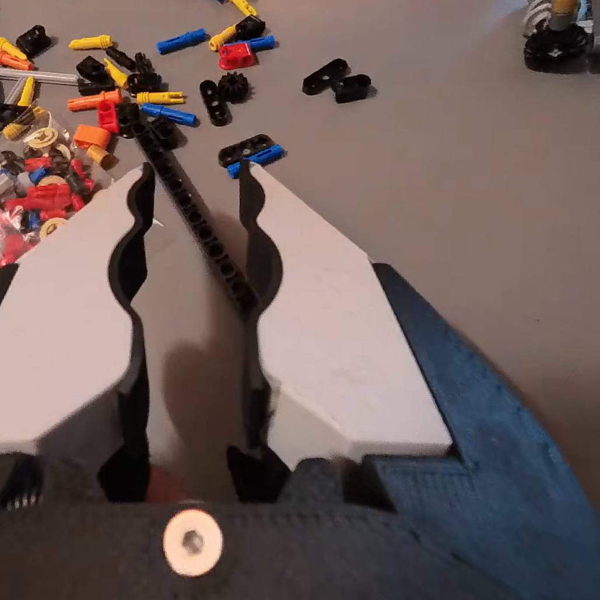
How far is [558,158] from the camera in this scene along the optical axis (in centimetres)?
20.5

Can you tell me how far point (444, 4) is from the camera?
224mm

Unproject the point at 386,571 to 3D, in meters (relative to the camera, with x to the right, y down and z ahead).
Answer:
(0.007, 0.026, 0.056)

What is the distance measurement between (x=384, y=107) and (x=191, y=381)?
0.454 ft

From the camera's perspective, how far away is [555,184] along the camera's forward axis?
0.662 ft

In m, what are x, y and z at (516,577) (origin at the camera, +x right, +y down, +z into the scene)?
(0.021, 0.028, 0.062)

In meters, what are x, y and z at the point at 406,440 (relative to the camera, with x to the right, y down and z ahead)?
(0.013, 0.017, 0.072)

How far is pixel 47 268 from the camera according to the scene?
0.084m

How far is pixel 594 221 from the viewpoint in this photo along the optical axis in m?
0.199

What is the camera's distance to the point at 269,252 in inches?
3.87

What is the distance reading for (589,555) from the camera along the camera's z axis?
2.59 inches

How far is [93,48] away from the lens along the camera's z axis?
19.3 cm

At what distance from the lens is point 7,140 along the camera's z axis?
0.563 ft
